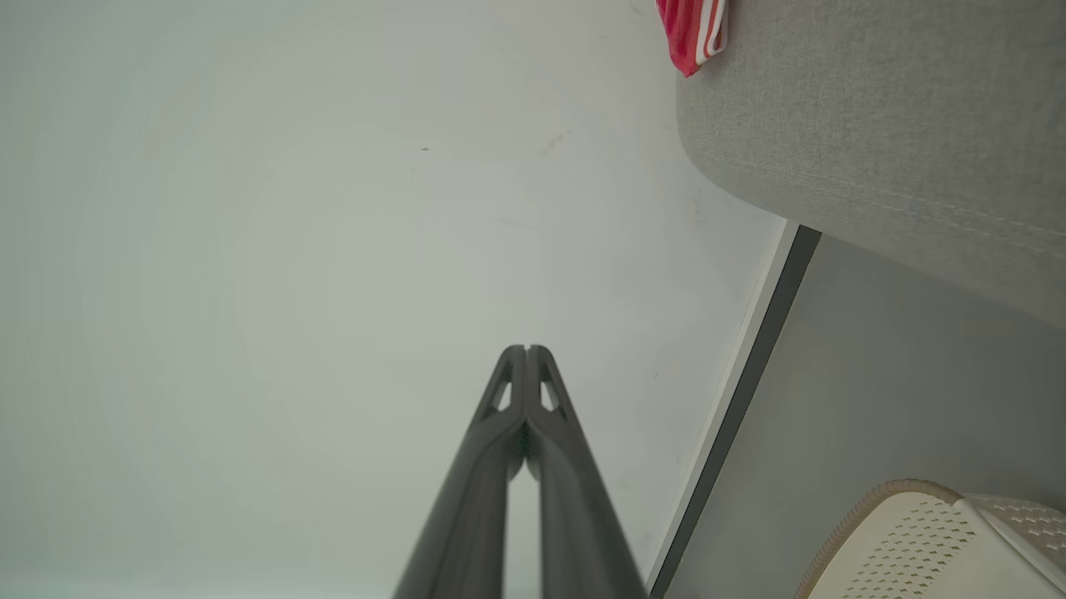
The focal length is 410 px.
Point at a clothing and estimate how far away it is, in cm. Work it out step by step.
Pixel: (694, 30)
Edges: (667, 38), (724, 38)
Apparent span = 724 − 667 = 57 px
Real span ≈ 3.7 cm
Distance from the camera = focal length × real span / apparent span = 410 × 3.7 / 57 = 26.6 cm
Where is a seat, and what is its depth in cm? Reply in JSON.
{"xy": [875, 124], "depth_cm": 17.3}
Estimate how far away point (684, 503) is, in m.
0.867
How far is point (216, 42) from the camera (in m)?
0.458
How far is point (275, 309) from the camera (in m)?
0.620
